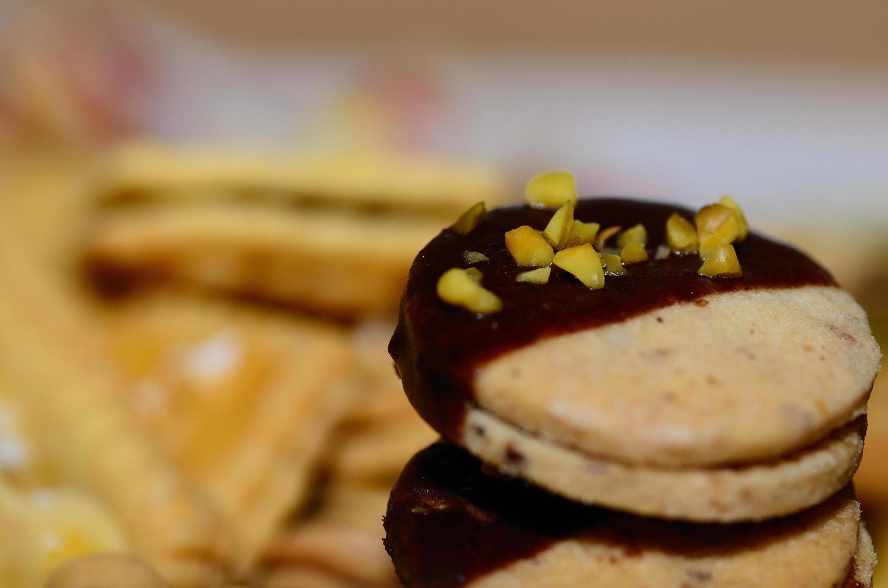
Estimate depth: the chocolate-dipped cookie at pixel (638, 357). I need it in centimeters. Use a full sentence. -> The picture puts the chocolate-dipped cookie at pixel (638, 357) at a depth of 10.9 centimetres.
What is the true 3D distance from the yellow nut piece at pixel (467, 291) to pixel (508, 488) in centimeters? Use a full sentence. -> Taking depth into account, the yellow nut piece at pixel (467, 291) and pixel (508, 488) are 2.3 centimetres apart.
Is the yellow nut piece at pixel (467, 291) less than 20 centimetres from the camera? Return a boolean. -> True
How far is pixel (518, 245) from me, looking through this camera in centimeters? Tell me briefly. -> The range from the camera to pixel (518, 245) is 11.8 centimetres.
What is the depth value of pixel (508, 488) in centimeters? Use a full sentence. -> The estimated depth of pixel (508, 488) from the camera is 11.9 centimetres.
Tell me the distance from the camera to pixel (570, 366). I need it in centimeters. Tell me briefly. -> Measured from the camera, pixel (570, 366) is 10.6 centimetres away.
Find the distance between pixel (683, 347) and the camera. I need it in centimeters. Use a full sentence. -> From the viewpoint of this photo, pixel (683, 347) is 11.0 centimetres away.
